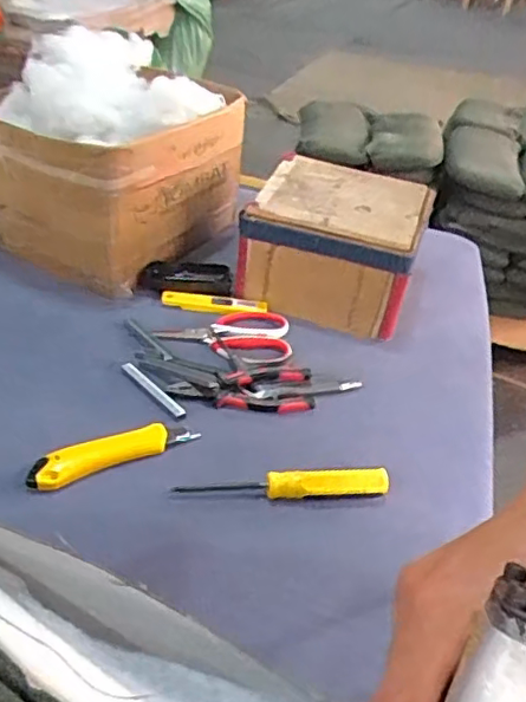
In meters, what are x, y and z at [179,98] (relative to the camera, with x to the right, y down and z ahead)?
(-0.105, -0.315, 0.854)

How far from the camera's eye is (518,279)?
6.696ft

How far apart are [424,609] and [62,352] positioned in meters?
0.592

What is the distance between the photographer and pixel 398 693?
24.2 centimetres

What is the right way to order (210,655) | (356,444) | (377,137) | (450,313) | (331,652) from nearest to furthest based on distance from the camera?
1. (210,655)
2. (331,652)
3. (356,444)
4. (450,313)
5. (377,137)

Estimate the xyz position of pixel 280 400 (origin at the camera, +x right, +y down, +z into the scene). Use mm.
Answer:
(19, 53, 740)

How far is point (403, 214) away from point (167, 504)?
48.5 centimetres

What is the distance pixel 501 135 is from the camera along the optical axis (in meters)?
2.200

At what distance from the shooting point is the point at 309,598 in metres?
0.551

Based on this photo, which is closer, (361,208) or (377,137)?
(361,208)

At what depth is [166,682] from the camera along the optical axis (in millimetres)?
299

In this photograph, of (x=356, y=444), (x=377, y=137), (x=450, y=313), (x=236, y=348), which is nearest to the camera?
(x=356, y=444)

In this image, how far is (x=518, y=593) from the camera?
0.210 metres

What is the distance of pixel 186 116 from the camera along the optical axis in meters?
0.866

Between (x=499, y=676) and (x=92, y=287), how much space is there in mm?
749

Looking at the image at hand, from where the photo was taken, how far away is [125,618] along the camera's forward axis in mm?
311

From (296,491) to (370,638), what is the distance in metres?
0.145

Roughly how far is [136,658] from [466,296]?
0.754m

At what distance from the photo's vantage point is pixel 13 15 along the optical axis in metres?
2.296

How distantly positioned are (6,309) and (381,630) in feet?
1.827

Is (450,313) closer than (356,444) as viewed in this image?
No

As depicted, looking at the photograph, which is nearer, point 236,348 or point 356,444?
point 356,444

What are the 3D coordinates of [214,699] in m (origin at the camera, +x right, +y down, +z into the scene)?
(-0.022, 0.156, 0.302)
